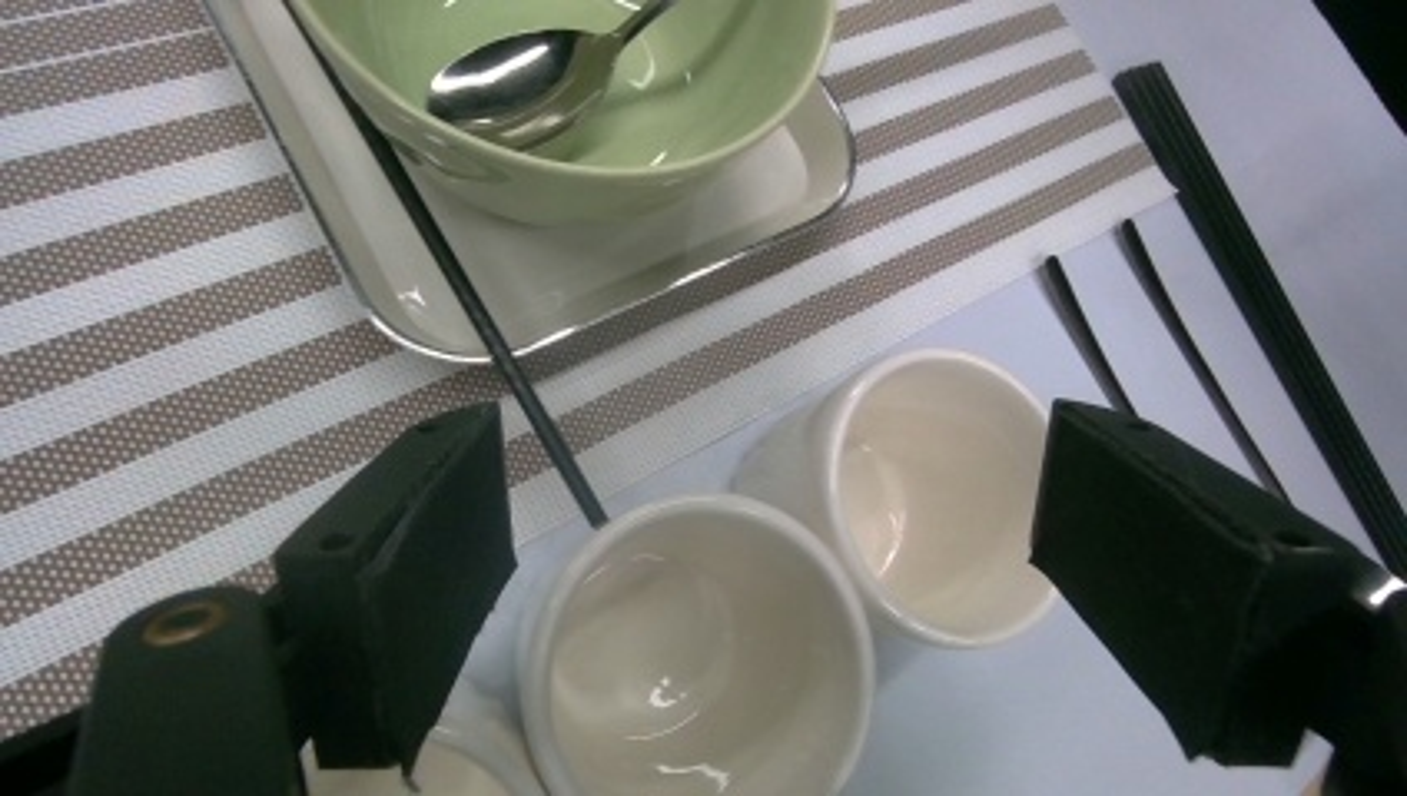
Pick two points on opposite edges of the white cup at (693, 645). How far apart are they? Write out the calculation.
Actual size ≈ 6.3 cm
Edges: (519, 645), (871, 645)
Apparent size = 871 − 519 = 352 px
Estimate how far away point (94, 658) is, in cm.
15.4
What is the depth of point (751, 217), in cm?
22.5
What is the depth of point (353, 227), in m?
0.189
